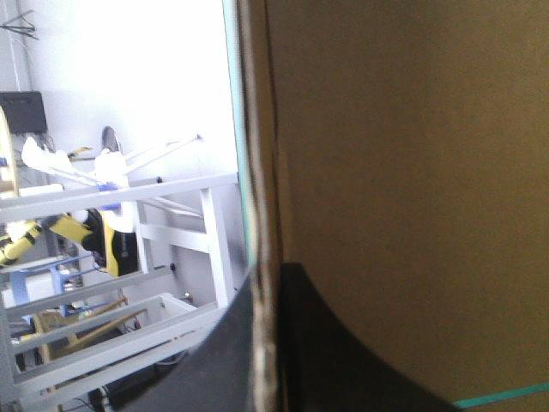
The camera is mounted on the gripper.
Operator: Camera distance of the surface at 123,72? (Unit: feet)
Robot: 10.4ft.
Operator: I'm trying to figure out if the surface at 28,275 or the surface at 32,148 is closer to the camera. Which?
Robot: The surface at 32,148.
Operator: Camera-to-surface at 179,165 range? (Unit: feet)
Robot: 8.9ft.
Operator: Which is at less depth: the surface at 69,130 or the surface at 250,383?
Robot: The surface at 250,383.
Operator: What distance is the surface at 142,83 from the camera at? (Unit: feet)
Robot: 9.7ft.
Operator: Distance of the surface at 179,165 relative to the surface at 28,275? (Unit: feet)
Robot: 7.9ft.
